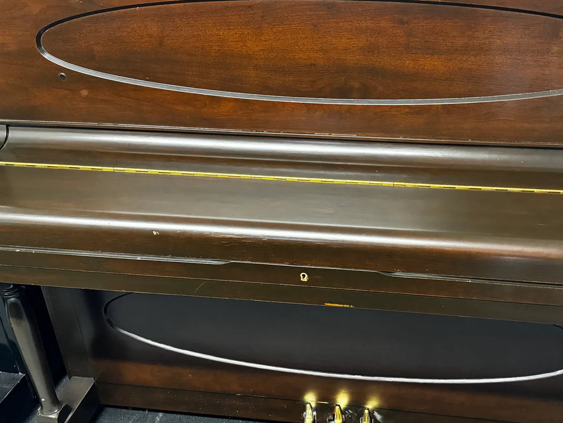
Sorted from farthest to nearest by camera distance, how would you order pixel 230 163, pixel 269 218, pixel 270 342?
pixel 270 342, pixel 230 163, pixel 269 218

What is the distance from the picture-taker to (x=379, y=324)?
1451 millimetres

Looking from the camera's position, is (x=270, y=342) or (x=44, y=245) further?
(x=270, y=342)

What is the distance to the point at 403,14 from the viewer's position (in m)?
1.18

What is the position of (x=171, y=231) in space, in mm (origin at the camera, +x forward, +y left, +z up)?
(1143, 188, -35)

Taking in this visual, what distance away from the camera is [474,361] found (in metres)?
1.44

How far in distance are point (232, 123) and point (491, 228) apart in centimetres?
59

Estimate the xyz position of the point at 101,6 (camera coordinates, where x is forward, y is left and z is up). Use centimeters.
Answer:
(132, 35, 40)

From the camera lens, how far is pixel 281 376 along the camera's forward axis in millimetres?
1607

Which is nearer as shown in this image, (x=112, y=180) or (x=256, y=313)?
(x=112, y=180)

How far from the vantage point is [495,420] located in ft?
4.97

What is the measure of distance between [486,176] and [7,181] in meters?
0.92

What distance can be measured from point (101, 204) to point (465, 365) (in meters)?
0.86

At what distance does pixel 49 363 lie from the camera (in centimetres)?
177

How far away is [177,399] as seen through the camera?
174 centimetres

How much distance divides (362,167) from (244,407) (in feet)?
2.58

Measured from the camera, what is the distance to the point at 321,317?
1.48m

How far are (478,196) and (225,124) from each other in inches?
21.3

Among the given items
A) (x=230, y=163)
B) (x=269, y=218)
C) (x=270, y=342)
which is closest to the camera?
(x=269, y=218)

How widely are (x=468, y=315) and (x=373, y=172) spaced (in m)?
0.33

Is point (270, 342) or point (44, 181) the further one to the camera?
point (270, 342)

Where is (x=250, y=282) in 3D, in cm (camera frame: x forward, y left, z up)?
(116, 5, -13)

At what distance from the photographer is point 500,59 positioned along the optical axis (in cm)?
117
